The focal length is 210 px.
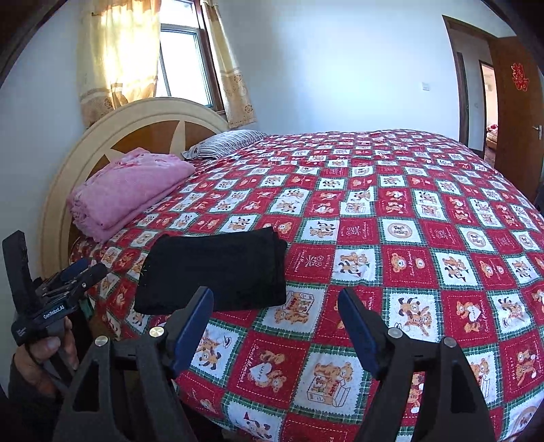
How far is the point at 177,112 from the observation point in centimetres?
118.9

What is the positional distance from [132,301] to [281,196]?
462 mm

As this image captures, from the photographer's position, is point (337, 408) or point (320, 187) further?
point (320, 187)

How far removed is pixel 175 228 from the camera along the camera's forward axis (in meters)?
0.540

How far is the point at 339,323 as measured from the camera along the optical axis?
247 mm

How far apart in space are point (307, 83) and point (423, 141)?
1.572 metres

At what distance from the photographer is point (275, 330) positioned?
260 millimetres

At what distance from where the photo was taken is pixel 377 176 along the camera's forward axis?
57.4cm

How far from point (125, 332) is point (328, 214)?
20.43 inches

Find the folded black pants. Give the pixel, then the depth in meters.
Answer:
[218,272], 0.332 meters

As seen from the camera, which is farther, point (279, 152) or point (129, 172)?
point (279, 152)

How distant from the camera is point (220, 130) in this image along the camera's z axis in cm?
164.1

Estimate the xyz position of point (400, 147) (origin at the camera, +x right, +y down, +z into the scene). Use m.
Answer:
(0.616, -0.422, 0.821)

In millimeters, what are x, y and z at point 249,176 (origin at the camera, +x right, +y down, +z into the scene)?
(-94, -214, 759)

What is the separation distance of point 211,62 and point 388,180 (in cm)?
198.4

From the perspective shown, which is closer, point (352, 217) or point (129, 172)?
point (352, 217)

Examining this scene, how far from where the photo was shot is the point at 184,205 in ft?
2.168

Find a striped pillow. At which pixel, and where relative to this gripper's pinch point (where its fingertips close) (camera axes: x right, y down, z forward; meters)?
(228, 143), offset (-0.309, -0.644, 1.159)

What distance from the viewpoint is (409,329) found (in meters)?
0.205
